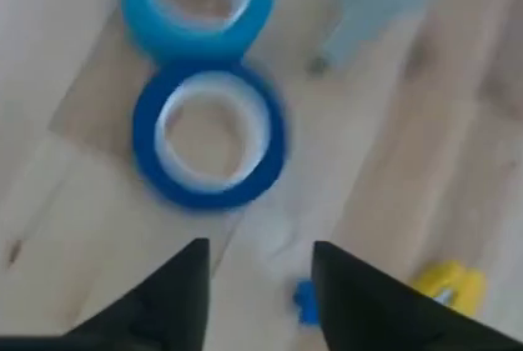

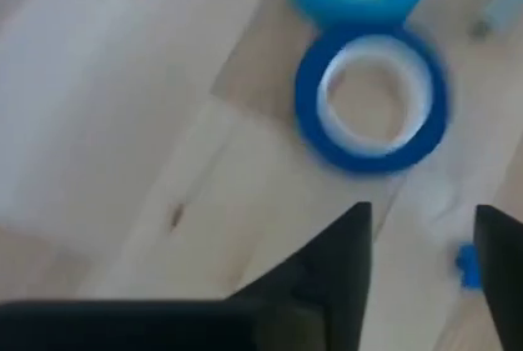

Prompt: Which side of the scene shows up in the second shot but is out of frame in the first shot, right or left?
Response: left

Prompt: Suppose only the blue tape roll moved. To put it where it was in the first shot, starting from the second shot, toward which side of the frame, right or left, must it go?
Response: left

